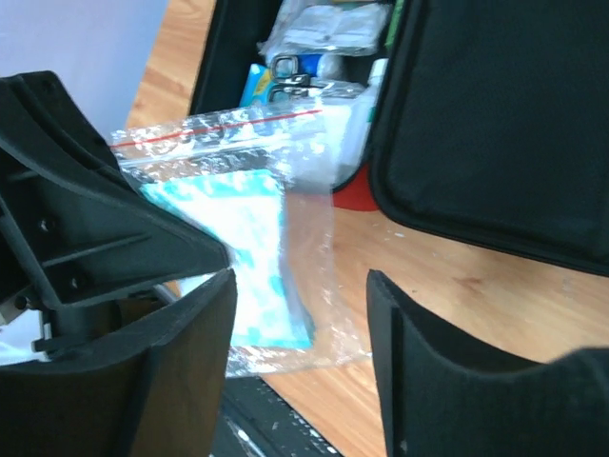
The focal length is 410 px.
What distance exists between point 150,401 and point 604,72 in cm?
31.2

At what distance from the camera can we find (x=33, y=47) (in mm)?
589

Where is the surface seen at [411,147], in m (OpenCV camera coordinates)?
(0.076, -0.058, 0.287)

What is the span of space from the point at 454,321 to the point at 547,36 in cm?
22.1

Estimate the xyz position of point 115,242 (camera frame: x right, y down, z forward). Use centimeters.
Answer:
(-8.3, 0.6, 18.3)

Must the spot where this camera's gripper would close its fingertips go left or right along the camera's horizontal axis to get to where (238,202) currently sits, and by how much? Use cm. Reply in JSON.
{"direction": "left", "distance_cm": 2.6}

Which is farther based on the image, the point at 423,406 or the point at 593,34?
the point at 593,34

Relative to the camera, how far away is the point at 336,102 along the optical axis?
39.7cm

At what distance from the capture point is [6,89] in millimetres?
170

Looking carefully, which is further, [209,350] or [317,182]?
[317,182]

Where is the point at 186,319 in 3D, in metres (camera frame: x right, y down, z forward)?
(-0.028, 0.021, 0.097)

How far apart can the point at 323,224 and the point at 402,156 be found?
13.5cm

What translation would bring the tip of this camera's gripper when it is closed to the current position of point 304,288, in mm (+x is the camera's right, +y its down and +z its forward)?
(1, 9, 37)

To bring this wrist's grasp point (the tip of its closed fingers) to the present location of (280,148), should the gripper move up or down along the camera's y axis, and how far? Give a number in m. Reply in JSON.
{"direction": "up", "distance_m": 0.051}

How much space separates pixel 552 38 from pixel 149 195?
0.882 feet

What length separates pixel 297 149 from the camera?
162 mm

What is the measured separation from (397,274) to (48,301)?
27.4 cm

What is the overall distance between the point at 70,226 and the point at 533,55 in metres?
0.293

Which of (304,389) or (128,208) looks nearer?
(128,208)

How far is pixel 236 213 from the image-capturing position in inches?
6.84

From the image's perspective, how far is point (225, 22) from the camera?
0.433 m

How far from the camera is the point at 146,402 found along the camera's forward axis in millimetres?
73

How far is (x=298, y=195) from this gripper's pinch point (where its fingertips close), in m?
0.037

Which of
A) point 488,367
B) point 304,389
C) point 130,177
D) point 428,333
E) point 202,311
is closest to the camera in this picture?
point 488,367

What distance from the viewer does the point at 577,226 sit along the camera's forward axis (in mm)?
262

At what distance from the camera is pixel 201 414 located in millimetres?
107

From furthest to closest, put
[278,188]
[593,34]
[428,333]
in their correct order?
[593,34], [278,188], [428,333]
